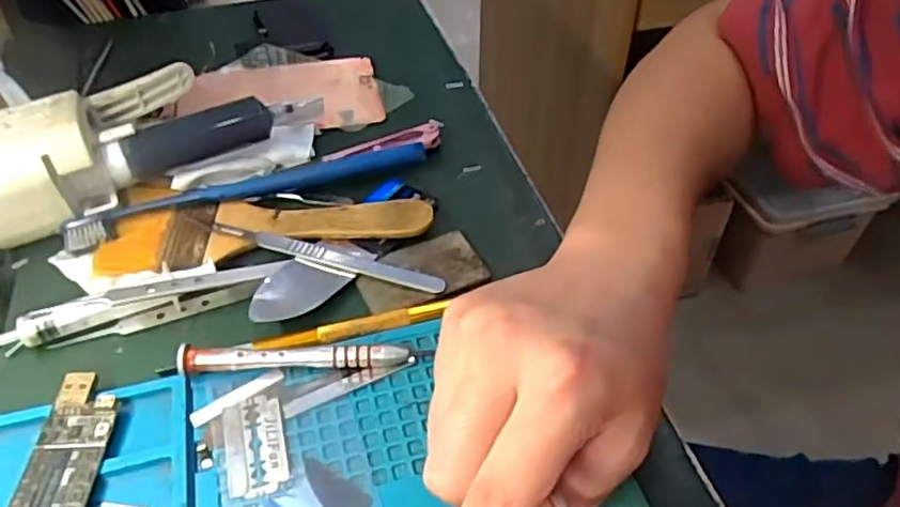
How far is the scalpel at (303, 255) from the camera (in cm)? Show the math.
Edges: (185, 217), (446, 289)
Physical size across the line of sight ≈ 13.2 cm
Size in the image = √((446 − 185)² + (289 − 217)²) = 271 px
Focal length ≈ 670 px
Depth = focal length × physical size / size in the image = 670 × 13.2 / 271 = 32.6 cm
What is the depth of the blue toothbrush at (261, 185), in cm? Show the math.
Edges: (62, 239), (422, 145)
Physical size across the line of sight ≈ 19.4 cm
Size in the image = √((422 − 62)² + (239 − 145)²) = 372 px
Depth = focal length × physical size / size in the image = 670 × 19.4 / 372 = 34.9 cm
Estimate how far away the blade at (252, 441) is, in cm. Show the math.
Edges: (247, 399), (261, 496)
Physical size across the line of sight ≈ 3.8 cm
Size in the image = √((261 − 247)² + (496 − 399)²) = 98 px
Depth = focal length × physical size / size in the image = 670 × 3.8 / 98 = 26.0 cm
